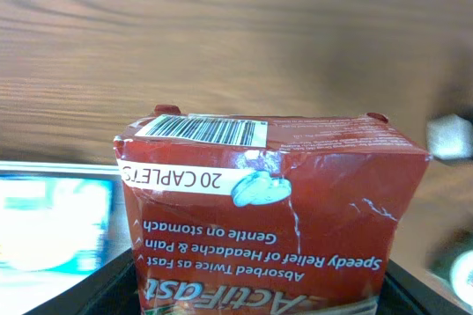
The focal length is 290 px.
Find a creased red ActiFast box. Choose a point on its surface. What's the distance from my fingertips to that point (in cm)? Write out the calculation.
Where the fingertips would meet: at (253, 262), depth ≈ 9.5 cm
Creased red ActiFast box: at (265, 219), depth ≈ 6.3 cm
Ahead = object depth − fingertip depth = 6.3 − 9.5 = -3.2 cm
Right of the fingertips ≈ 0.3 cm
Down from the fingertips ≈ -2.1 cm
Distance = √(ahead² + right² + down²) = √((-3.2)² + 0.3² + (-2.1)²) = 3.8 cm
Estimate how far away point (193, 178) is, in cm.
6.2
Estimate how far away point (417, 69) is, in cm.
32.4
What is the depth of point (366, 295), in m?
0.070
